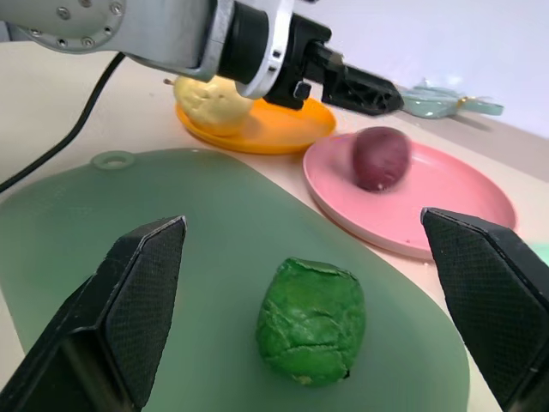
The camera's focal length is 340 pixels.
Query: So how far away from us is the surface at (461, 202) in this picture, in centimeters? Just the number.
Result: 32.8
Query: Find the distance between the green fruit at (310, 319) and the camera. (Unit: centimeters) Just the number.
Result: 15.1
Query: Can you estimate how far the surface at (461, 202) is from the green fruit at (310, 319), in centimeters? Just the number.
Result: 24.9
